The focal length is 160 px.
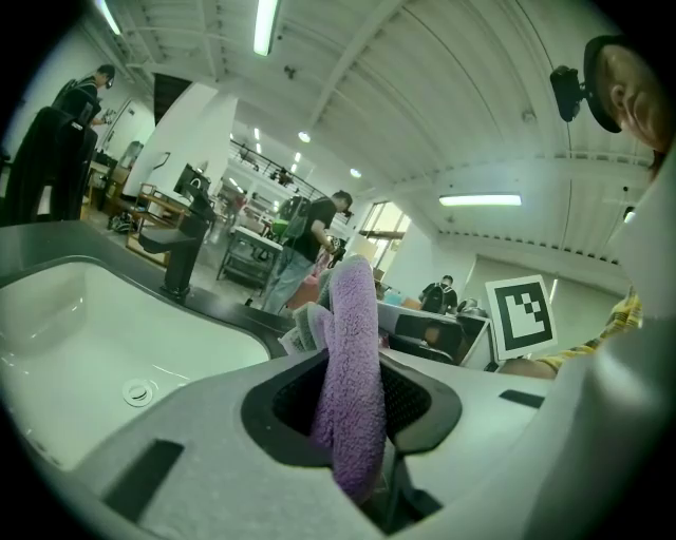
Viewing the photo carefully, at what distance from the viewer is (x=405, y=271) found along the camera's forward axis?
452.1 cm

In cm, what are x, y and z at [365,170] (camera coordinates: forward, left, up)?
(279.4, -42.7, 194.5)

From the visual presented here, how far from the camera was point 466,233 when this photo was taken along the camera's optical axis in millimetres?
3226

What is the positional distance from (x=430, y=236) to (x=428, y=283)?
124.1 cm

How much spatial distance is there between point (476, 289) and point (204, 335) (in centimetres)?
413.9

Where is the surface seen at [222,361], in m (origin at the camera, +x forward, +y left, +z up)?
(0.193, 0.189, -0.142)

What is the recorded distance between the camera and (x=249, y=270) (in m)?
2.320

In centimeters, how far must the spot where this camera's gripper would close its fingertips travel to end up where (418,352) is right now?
7.3

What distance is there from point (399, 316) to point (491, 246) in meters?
4.094

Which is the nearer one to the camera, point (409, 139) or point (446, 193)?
point (409, 139)

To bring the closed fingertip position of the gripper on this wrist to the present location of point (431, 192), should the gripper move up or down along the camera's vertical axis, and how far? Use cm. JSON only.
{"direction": "up", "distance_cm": 153.2}

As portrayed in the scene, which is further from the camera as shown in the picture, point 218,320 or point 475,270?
point 475,270

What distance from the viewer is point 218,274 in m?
1.838

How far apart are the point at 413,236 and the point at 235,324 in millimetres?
5140

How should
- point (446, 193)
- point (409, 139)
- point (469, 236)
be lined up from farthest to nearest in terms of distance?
point (469, 236), point (446, 193), point (409, 139)

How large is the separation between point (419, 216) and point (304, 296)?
10.793ft

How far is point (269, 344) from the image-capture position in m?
0.284

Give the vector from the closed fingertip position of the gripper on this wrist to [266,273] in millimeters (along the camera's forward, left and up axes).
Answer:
(2297, 1240, -2)

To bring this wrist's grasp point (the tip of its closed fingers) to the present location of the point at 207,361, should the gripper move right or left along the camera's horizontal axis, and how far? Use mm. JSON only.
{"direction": "left", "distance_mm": 212}

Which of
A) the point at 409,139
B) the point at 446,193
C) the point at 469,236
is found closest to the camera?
the point at 409,139

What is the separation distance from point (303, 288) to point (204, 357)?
1577 millimetres

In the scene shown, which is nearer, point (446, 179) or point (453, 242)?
point (446, 179)

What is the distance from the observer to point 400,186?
282.8cm

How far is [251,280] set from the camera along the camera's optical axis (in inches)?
91.01

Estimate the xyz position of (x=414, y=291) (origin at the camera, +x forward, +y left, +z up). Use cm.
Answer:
(403.2, -187.7, -57.1)

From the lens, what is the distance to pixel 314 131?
219.9 centimetres

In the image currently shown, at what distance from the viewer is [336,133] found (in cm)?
229.8
